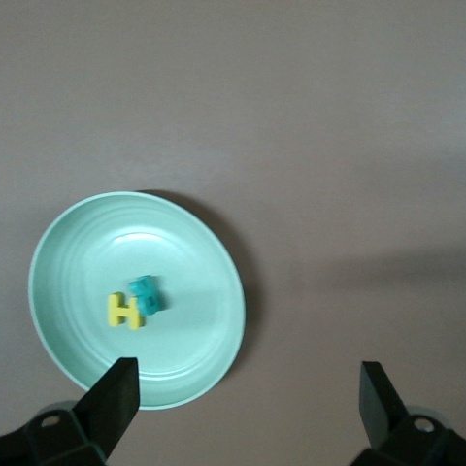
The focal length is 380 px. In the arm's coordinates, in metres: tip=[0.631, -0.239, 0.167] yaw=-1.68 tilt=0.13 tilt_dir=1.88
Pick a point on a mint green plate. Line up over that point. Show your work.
Mint green plate: pixel (87, 262)
Going straight down, the gripper lands at: (285, 279)
Gap right in the picture ≈ -0.185 m
Gap up in the picture ≈ 0.015 m
Picture right, in the arm's axes = (cos(yaw), sin(yaw)) = (cos(-1.68), sin(-1.68)) = (-0.109, -0.994)
Picture up, in the arm's axes = (-sin(yaw), cos(yaw)) = (0.994, -0.109)
Move = gap right × picture right + gap up × picture up = -0.185 × (-0.109, -0.994) + 0.015 × (0.994, -0.109) = (0.035, 0.182) m
Goal = tip + move = (0.631, -0.239) + (0.035, 0.182) = (0.666, -0.057) m
Length of the move = √(0.035² + 0.182²) = 0.185 m
Lined up already (within 0.02 m)? 0.185 ≥ 0.02, so no
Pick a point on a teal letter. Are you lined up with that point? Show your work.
Teal letter: pixel (146, 295)
Going straight down, the gripper lands at: (285, 279)
Gap right in the picture ≈ -0.122 m
Gap up in the picture ≈ -0.011 m
Picture right, in the arm's axes = (cos(yaw), sin(yaw)) = (cos(-1.68), sin(-1.68)) = (-0.109, -0.994)
Picture up, in the arm's axes = (-sin(yaw), cos(yaw)) = (0.994, -0.109)
Move = gap right × picture right + gap up × picture up = -0.122 × (-0.109, -0.994) + (-0.011) × (0.994, -0.109) = (0.002, 0.122) m
Goal = tip + move = (0.631, -0.239) + (0.002, 0.122) = (0.633, -0.117) m
Length of the move = √(0.002² + 0.122²) = 0.122 m
Lined up (within 0.02 m)? 0.122 ≥ 0.02, so no
